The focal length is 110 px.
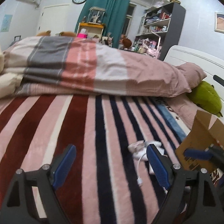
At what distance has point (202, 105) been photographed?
0.584 meters

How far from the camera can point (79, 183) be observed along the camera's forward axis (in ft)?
0.576

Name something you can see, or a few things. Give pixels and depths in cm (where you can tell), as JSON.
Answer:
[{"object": "open cardboard box", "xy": [205, 137]}, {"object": "green plush", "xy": [205, 96]}, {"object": "white cable", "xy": [140, 156]}, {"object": "white headboard", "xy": [215, 72]}, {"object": "folded striped duvet", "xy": [86, 68], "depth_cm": 46.2}]

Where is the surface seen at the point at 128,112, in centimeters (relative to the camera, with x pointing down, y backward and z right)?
(0.4, -46.2, 7.3)

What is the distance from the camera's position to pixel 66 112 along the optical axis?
354mm

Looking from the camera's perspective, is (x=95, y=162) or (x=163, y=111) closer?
(x=95, y=162)

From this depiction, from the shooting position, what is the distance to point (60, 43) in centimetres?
43.9

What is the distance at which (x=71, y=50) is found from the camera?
0.468m

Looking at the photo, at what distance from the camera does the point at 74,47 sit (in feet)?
1.586

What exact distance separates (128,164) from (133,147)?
0.156ft

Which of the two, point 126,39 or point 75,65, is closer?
point 75,65

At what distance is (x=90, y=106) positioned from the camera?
428 millimetres

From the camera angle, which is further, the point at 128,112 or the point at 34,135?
the point at 128,112

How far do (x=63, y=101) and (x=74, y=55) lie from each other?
0.808 feet

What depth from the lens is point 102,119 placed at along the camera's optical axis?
380 mm

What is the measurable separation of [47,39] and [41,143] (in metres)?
0.556

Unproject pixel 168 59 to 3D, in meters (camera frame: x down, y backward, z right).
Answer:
(-0.760, -1.236, 0.817)
